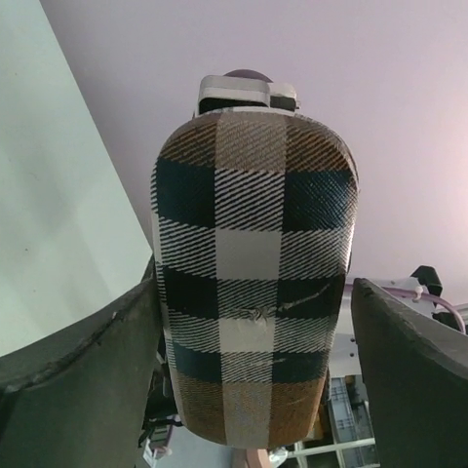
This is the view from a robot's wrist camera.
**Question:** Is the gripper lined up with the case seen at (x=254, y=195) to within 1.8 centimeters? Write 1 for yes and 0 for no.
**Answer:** 0

